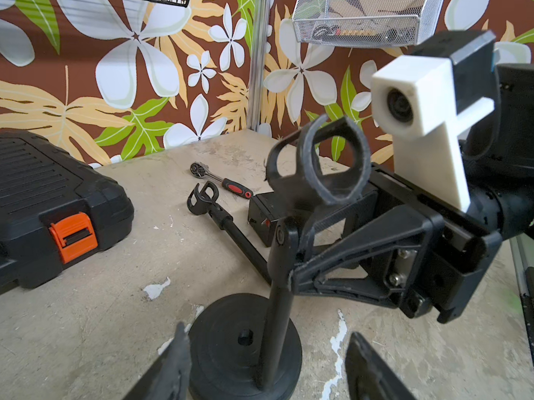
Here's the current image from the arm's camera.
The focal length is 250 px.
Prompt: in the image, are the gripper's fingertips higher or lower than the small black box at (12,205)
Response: lower

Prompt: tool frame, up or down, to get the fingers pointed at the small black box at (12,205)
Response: down

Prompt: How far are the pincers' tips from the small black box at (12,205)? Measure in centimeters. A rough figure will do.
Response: 32

